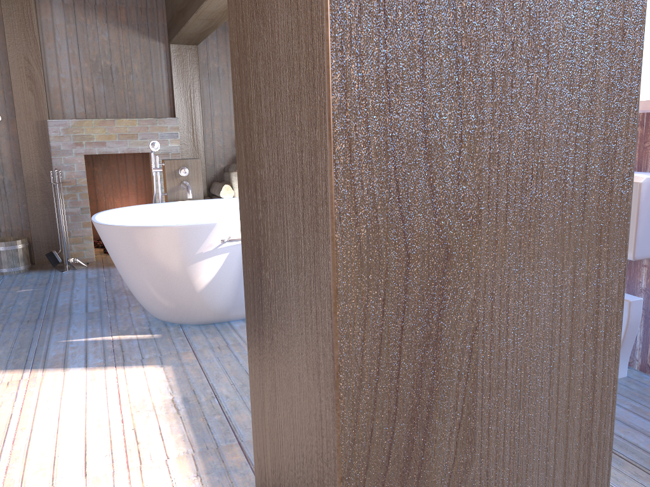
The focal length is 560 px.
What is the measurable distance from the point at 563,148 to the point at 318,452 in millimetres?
286

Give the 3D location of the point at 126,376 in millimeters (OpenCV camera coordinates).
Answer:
(-946, 637, 2686)

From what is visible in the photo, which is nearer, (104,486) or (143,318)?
(104,486)

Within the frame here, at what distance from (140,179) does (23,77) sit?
6.24 ft

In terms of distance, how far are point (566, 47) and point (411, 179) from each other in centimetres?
15

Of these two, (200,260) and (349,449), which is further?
(200,260)

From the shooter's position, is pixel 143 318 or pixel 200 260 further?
pixel 143 318

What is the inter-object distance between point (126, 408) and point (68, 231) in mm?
3240

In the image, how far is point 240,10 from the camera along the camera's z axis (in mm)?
501

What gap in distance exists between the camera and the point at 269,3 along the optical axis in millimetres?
422

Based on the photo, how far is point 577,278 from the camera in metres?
0.43

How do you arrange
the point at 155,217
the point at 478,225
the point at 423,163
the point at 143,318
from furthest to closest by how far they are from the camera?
the point at 155,217 > the point at 143,318 > the point at 478,225 > the point at 423,163

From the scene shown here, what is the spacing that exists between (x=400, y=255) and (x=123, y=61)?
18.1 feet

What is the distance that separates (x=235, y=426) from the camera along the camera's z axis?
7.22 feet

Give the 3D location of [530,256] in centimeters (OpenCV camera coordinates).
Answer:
(15, 1, 41)

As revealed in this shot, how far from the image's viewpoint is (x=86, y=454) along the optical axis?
203 cm

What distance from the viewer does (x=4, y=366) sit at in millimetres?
2856

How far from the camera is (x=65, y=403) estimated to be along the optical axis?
95.7 inches

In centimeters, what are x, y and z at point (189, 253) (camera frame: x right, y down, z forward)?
(-75, 6, 310)

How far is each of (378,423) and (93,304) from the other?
3881mm

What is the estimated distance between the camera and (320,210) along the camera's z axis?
0.37m

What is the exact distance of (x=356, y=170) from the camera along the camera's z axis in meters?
0.35

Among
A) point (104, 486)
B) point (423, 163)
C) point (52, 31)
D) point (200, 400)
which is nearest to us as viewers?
point (423, 163)
